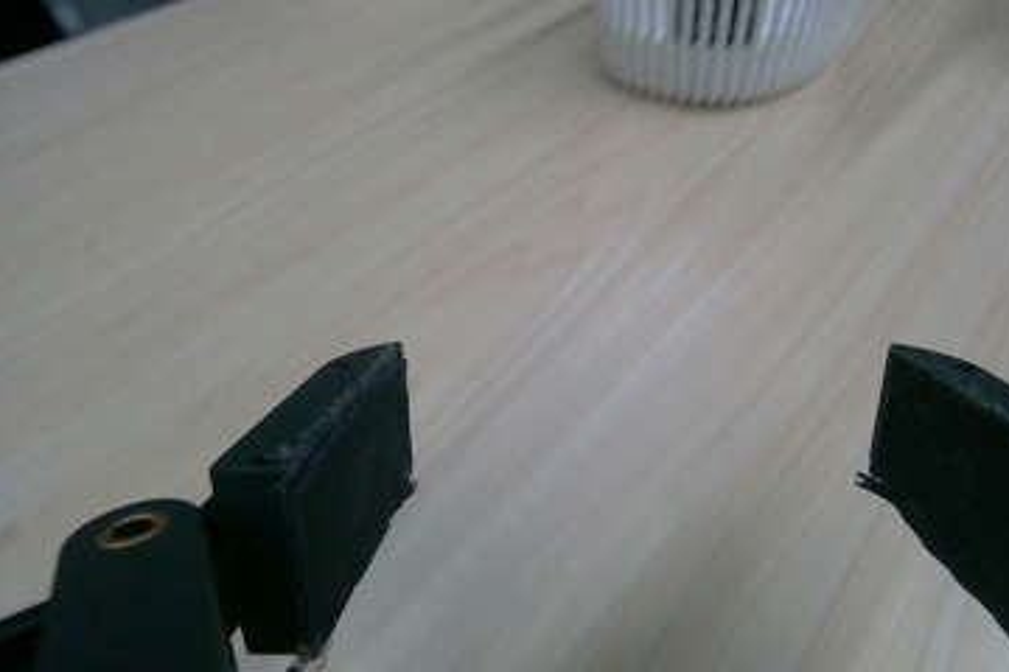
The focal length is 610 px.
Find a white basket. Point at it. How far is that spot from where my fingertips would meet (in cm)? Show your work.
Where the fingertips would meet: at (643, 370), depth: about 11.2 cm
White basket: at (704, 51), depth: about 27.1 cm
Forward = object depth - fingertip depth = 27.1 - 11.2 = 15.9 cm
Right of the fingertips: about 4.3 cm
Down from the fingertips: about -13.4 cm
Total distance = sqrt(forward^2 + right^2 + down^2) = sqrt(15.9^2 + 4.3^2 + (-13.4)^2) = 21.2 cm
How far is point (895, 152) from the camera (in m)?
0.270
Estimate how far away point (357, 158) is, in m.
0.277
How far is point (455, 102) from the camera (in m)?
0.307
